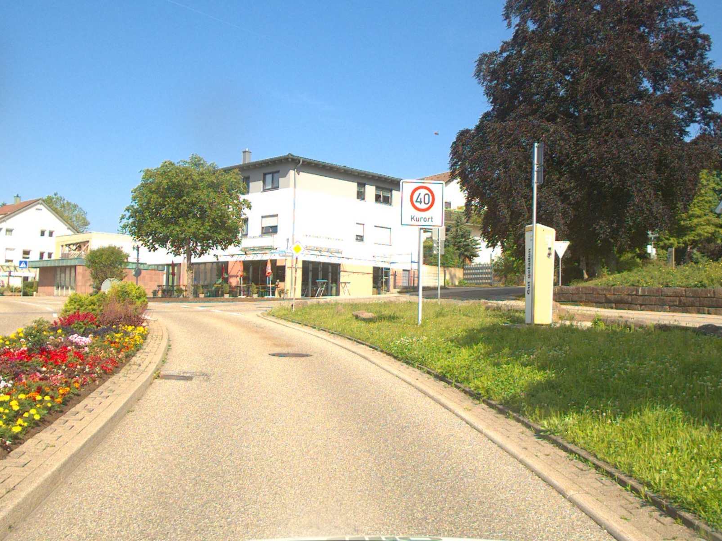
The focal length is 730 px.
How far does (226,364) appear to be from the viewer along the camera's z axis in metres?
12.1

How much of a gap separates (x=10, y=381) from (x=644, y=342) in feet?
25.5

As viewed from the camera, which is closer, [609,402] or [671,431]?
[671,431]

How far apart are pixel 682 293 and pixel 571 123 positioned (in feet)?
33.0

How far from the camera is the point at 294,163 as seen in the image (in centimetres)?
4845

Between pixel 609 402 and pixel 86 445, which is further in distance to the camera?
pixel 609 402

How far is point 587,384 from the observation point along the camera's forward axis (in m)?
7.70

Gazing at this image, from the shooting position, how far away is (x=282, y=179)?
48.5 m

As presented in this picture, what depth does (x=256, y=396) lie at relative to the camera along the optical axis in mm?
9011

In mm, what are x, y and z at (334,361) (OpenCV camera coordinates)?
(-465, 1505, 12613)

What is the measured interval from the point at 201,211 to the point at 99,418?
38.6 metres

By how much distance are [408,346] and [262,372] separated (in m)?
2.77

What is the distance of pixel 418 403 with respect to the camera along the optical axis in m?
8.53

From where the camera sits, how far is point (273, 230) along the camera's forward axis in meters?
51.2

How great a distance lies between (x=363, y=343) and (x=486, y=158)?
2215 centimetres

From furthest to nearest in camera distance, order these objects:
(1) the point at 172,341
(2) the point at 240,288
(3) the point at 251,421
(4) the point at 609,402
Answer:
(2) the point at 240,288
(1) the point at 172,341
(3) the point at 251,421
(4) the point at 609,402

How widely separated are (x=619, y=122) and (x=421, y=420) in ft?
93.3

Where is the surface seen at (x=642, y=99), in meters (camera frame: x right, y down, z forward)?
(13.44, -7.77, 35.01)

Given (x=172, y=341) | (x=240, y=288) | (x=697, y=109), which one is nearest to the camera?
(x=172, y=341)

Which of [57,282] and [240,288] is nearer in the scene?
[240,288]

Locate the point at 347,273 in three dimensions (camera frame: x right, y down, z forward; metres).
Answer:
(-0.97, 0.22, 51.64)

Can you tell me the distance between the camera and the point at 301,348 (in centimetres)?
1484

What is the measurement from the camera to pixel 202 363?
12.2 metres
